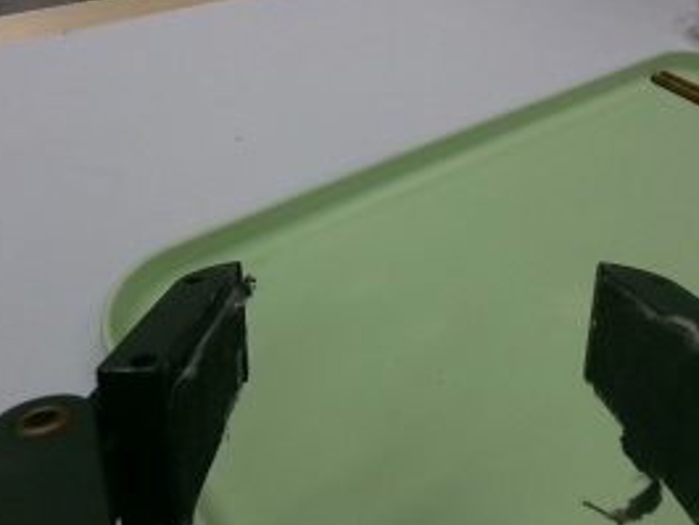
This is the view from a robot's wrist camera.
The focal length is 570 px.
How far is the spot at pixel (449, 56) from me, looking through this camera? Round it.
36 centimetres
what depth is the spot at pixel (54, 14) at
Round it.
41 centimetres
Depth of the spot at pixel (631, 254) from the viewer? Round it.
23 centimetres
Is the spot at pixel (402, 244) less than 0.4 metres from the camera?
Yes
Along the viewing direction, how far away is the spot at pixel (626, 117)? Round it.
31 centimetres
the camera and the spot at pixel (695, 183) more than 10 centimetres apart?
Yes
